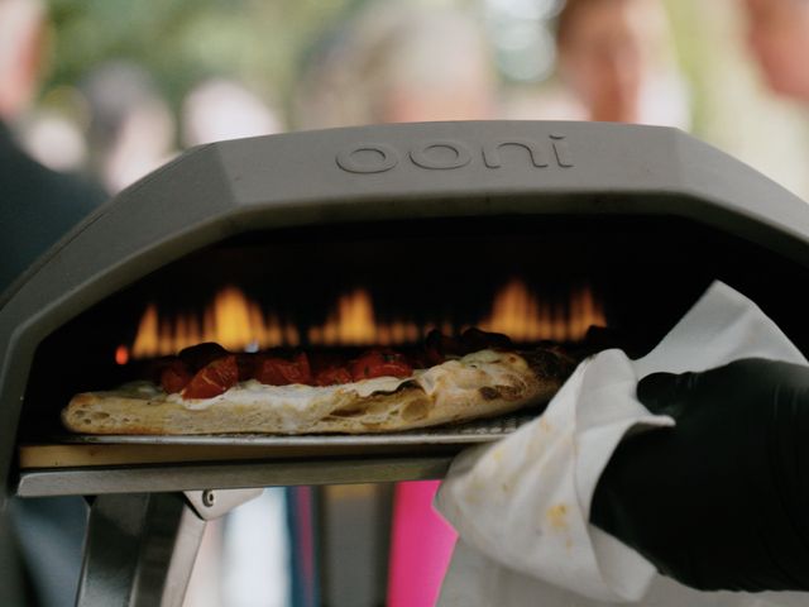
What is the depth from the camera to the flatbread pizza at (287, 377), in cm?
85.6
